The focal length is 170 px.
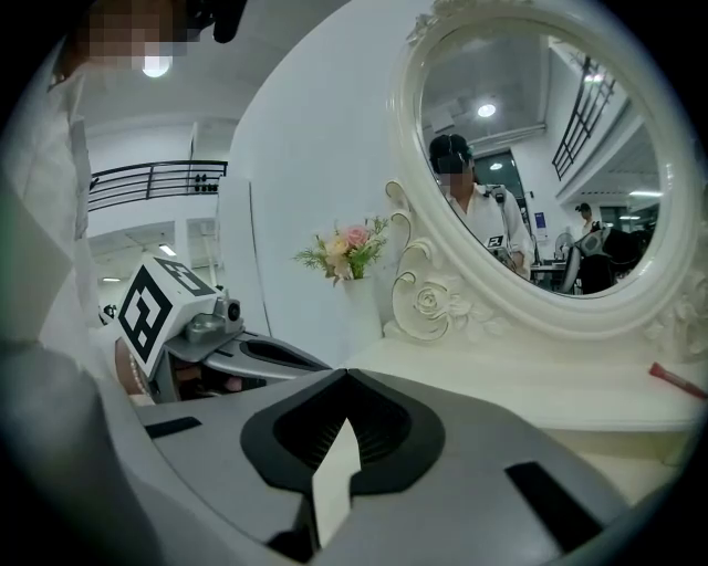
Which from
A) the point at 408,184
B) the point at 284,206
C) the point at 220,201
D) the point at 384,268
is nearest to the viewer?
the point at 408,184

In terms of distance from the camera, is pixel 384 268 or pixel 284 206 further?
pixel 284 206

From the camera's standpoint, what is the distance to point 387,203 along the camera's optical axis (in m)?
0.306

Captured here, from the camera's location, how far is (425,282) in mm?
277

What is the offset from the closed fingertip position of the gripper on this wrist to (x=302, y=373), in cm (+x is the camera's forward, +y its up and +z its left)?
(1.4, -1.6, 3.2)

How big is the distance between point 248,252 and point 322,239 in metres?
1.085

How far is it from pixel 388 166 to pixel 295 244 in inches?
19.72

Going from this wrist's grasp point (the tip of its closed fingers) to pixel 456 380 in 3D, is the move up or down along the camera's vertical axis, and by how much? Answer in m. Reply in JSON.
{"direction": "down", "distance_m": 0.080}

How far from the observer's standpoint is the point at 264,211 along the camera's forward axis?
0.927 metres

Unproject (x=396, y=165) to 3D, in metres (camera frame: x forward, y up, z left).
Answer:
(0.266, 0.224, -0.083)

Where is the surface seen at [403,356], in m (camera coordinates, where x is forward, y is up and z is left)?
(0.290, -0.132, -0.095)

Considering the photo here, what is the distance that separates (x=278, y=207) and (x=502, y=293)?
92.8cm

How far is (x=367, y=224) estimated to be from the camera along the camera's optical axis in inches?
11.56

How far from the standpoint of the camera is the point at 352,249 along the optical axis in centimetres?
28.7

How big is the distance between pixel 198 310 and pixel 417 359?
0.311 metres

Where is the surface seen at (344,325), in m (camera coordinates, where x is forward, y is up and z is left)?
(0.535, -0.130, 0.024)

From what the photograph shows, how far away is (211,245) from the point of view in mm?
2667

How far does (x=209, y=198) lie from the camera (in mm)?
2119

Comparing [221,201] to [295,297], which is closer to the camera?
[295,297]

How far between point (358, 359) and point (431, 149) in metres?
0.416

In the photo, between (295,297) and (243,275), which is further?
(243,275)

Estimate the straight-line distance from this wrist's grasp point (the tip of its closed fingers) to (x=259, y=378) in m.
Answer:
0.059

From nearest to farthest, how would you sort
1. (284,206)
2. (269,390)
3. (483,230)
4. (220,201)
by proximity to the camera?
(269,390)
(483,230)
(284,206)
(220,201)

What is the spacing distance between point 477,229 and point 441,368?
22.4 cm

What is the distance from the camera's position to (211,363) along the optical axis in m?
0.086

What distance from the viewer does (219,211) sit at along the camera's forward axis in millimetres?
985

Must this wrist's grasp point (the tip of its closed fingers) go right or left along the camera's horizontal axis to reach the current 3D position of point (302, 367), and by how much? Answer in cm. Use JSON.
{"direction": "left", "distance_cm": 3.5}
